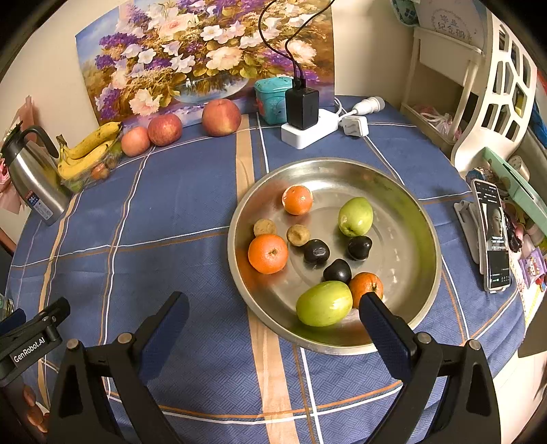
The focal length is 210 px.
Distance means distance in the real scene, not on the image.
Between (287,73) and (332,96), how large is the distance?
0.122m

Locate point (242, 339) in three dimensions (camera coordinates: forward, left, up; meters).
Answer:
(0.183, 0.029, -0.102)

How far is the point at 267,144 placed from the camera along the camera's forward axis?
1.115 ft

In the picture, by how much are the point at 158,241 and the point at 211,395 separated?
0.200 metres

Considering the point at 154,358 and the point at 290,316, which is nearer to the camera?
the point at 154,358

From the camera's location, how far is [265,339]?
0.597 feet

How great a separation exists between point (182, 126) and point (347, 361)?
1.750ft

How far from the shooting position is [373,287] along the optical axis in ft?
0.564

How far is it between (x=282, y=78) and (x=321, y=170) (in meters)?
0.242

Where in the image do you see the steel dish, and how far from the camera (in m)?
(424, 239), 0.200 m

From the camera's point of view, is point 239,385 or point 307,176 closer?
point 239,385

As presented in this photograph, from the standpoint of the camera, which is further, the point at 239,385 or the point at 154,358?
the point at 239,385

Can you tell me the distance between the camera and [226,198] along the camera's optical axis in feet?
0.909

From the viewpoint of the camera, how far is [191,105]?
38.3cm

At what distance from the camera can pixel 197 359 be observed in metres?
0.172

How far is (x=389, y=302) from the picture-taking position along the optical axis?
0.189 metres

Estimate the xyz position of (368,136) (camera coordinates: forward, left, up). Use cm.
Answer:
(34.8, -18.7, 19.2)

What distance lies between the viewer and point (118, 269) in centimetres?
23.0
